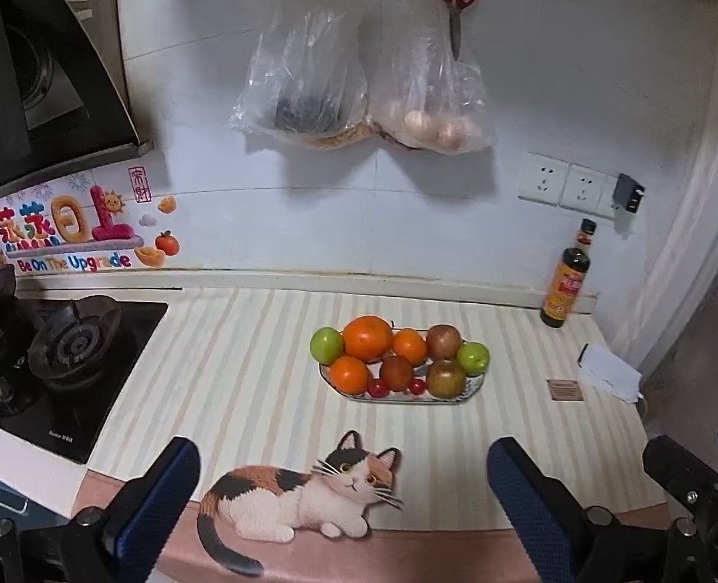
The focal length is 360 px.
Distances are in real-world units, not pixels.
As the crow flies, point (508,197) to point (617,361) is 0.400 m.
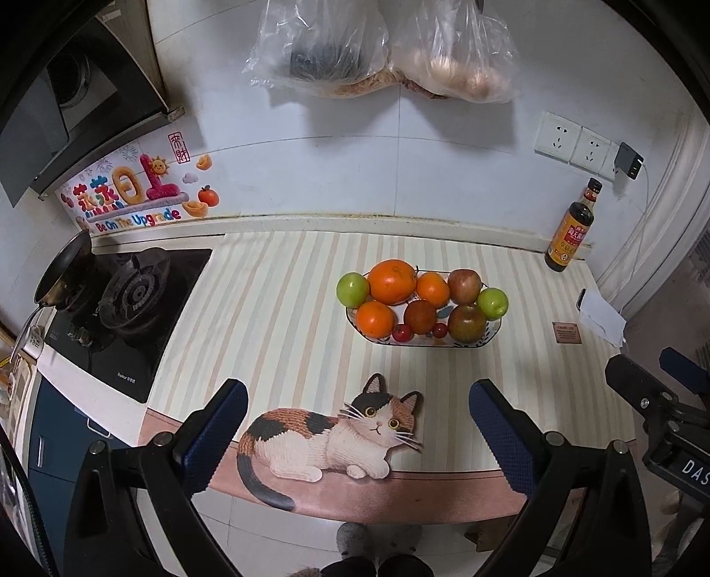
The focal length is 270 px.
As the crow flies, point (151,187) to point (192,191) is 0.145 m.
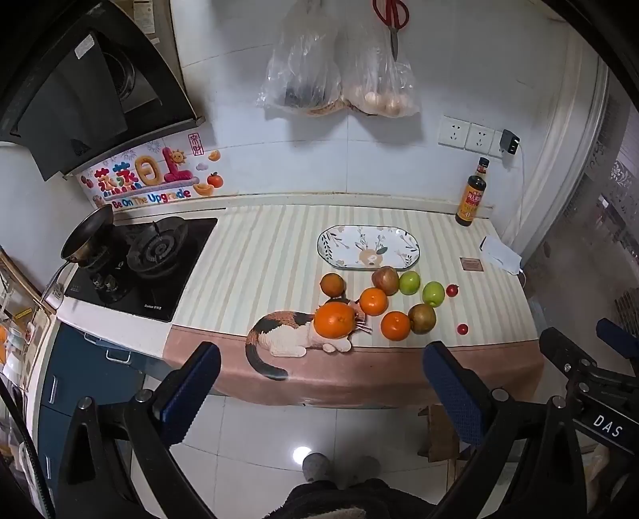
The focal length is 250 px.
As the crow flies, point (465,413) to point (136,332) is 0.720 m.
